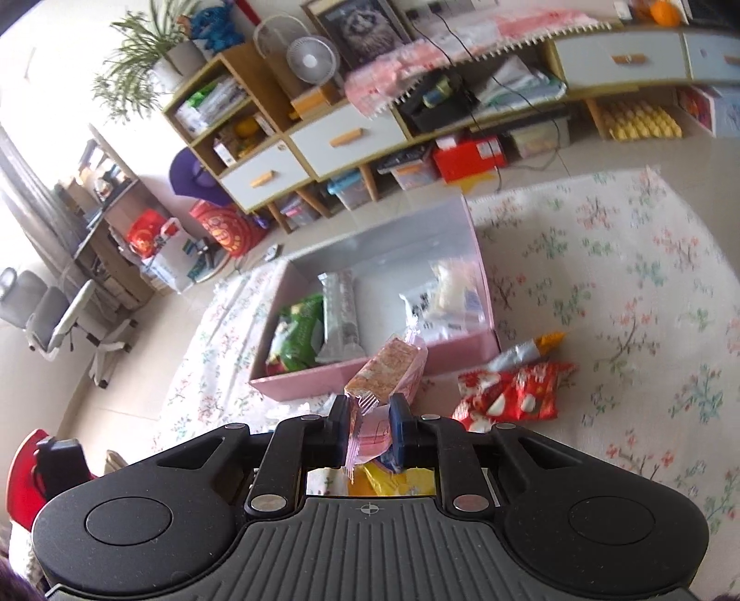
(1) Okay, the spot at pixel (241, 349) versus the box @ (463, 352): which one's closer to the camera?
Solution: box @ (463, 352)
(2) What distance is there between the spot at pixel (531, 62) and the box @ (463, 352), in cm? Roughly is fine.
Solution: 105
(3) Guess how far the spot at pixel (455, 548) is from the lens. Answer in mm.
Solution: 46
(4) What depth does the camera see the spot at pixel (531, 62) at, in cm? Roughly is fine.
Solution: 76
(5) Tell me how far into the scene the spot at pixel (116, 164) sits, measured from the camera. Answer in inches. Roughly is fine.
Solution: 57
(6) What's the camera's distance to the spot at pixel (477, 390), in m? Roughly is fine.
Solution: 0.25
